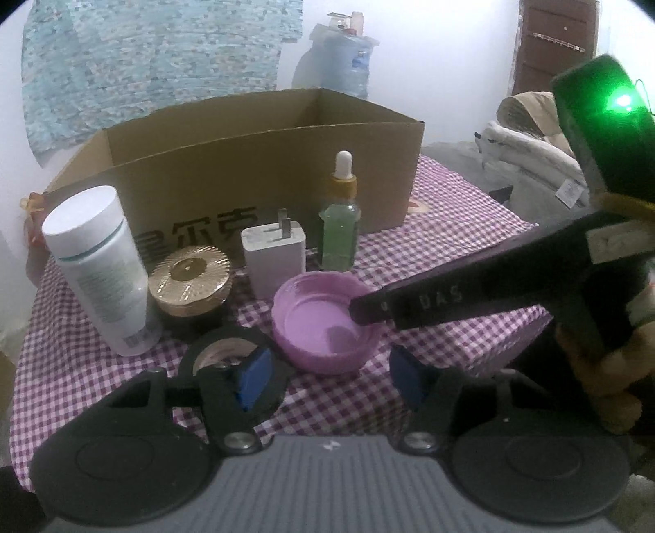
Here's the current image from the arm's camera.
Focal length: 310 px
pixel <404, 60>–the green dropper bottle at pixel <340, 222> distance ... 193.1 cm
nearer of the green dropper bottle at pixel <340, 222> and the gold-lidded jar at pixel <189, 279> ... the gold-lidded jar
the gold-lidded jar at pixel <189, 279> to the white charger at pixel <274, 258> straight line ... 5.8 cm
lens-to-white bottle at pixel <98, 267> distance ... 13.0 cm
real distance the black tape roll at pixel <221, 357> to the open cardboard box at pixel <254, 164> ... 12.8 cm
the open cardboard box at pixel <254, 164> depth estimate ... 19.7 cm
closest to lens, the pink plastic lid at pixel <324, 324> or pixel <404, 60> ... the pink plastic lid at pixel <324, 324>
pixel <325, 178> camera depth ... 23.2 cm
